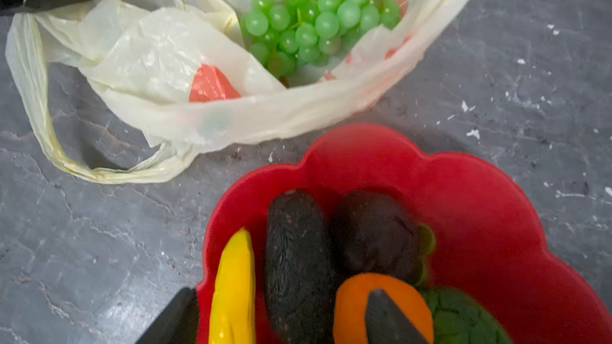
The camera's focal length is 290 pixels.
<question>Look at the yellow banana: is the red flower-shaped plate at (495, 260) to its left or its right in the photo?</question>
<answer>right</answer>
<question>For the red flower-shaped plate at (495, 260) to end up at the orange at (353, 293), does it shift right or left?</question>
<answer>left</answer>
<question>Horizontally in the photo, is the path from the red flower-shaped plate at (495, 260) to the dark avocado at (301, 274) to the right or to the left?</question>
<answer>left</answer>
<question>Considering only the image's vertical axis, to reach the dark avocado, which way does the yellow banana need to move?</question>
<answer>up</answer>
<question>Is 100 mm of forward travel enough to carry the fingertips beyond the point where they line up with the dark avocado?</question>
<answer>yes</answer>
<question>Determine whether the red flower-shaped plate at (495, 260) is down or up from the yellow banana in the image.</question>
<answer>up</answer>
